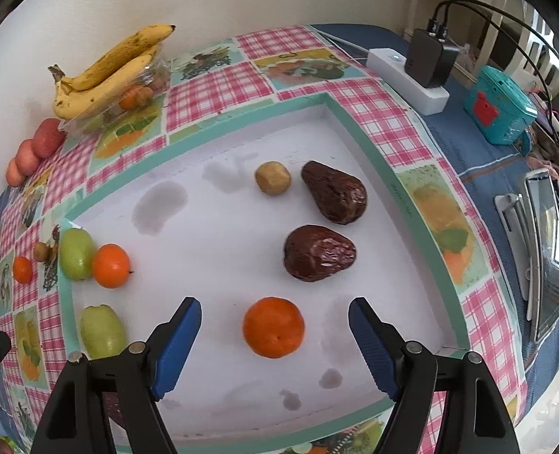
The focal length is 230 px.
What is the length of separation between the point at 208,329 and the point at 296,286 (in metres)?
0.07

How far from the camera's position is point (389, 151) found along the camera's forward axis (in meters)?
0.19

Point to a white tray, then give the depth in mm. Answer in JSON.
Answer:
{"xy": [206, 237], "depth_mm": 170}

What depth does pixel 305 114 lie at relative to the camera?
7.66 inches

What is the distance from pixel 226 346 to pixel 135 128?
10.61 inches

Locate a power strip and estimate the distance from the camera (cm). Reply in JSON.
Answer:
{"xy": [407, 81], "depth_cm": 20.2}

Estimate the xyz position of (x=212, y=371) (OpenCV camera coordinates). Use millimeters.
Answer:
(-45, 98, 133)

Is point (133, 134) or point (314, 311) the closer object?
point (314, 311)

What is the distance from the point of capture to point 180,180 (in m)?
0.19

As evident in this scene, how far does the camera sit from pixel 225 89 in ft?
0.77

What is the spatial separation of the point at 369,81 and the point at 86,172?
36.5cm

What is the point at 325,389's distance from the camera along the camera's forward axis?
0.12m

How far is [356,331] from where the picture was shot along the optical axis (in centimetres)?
9.8

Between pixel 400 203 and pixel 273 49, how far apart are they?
303mm

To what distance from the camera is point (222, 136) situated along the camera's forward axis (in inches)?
7.36

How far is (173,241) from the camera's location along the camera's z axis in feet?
0.56

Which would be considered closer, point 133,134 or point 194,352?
point 194,352

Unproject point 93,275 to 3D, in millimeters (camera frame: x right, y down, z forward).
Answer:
(-151, 38, 142)

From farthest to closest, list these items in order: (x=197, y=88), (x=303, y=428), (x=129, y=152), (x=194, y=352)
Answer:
(x=197, y=88) → (x=129, y=152) → (x=194, y=352) → (x=303, y=428)

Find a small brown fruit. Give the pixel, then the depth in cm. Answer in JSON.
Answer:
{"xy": [273, 178], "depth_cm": 16.0}
